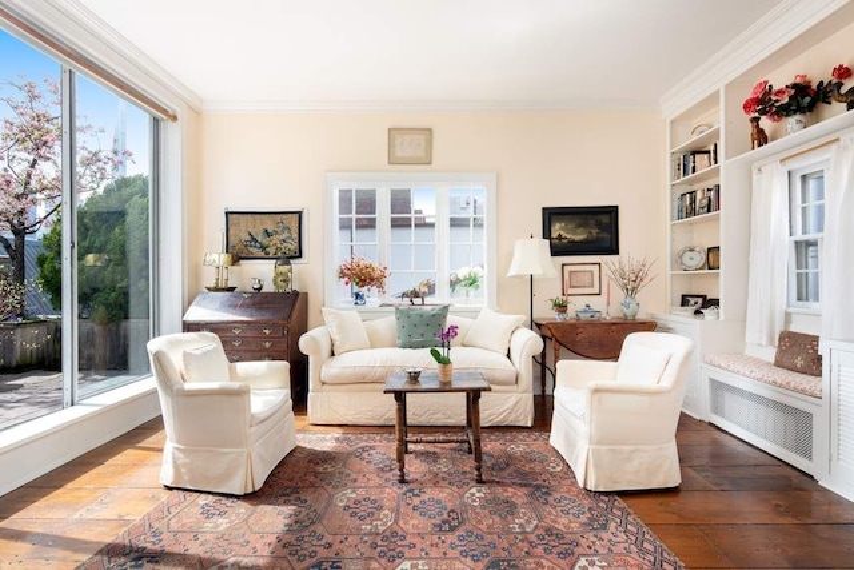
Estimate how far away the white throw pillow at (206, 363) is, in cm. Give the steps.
Endpoints: (183, 363), (229, 363)
Physical size ≈ 27.4 cm
Apparent size = 229 − 183 = 46 px
Focal length ≈ 450 px
Depth = focal length × physical size / apparent size = 450 × 27.4 / 46 = 268.0 cm
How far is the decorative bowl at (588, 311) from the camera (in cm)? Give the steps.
Endpoints: (575, 312), (601, 312)
Physical size ≈ 24.6 cm
Apparent size = 601 − 575 = 26 px
Depth = focal length × physical size / apparent size = 450 × 24.6 / 26 = 425.8 cm
